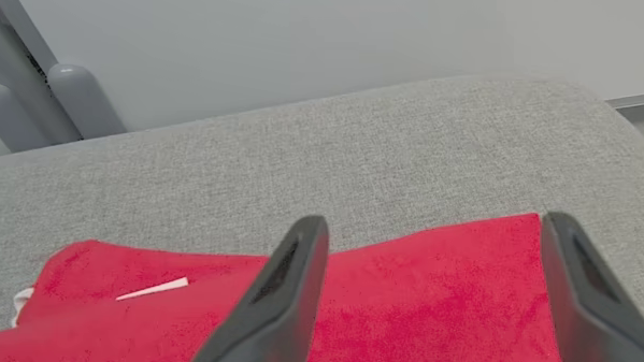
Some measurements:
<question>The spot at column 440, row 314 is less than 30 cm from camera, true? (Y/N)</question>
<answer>Y.</answer>
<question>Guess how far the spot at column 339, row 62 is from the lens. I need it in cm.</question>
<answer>58.4 cm.</answer>
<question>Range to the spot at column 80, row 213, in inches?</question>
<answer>10.1 in.</answer>
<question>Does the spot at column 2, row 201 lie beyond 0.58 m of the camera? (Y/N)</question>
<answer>N.</answer>
